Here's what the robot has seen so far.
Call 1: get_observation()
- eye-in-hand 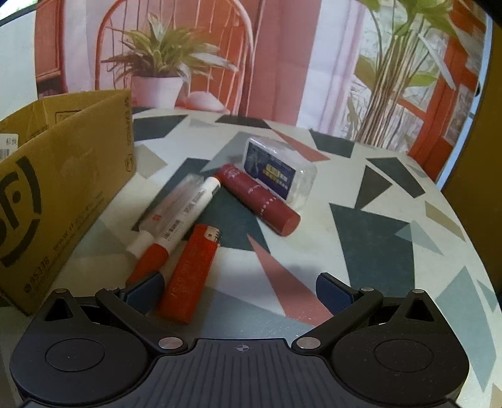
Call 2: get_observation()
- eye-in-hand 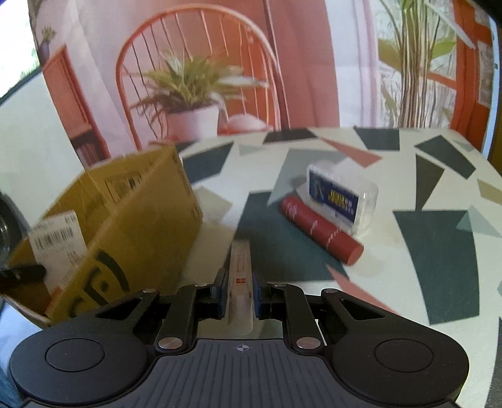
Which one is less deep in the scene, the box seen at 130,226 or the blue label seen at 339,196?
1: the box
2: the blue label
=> 1
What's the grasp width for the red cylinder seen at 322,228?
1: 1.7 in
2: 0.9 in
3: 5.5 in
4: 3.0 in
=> 2
